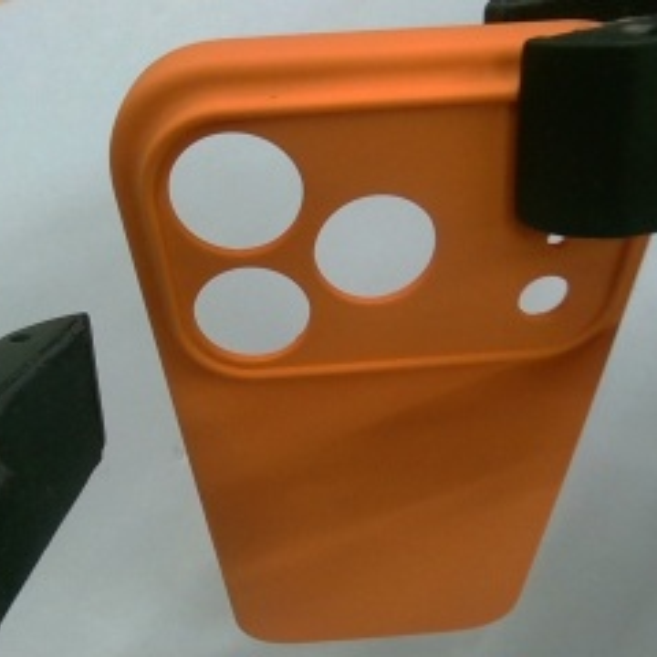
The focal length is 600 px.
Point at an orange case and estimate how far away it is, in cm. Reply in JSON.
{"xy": [381, 439], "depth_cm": 11.0}
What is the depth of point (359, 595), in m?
0.15
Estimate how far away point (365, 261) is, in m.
0.28
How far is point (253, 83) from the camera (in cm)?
6.8
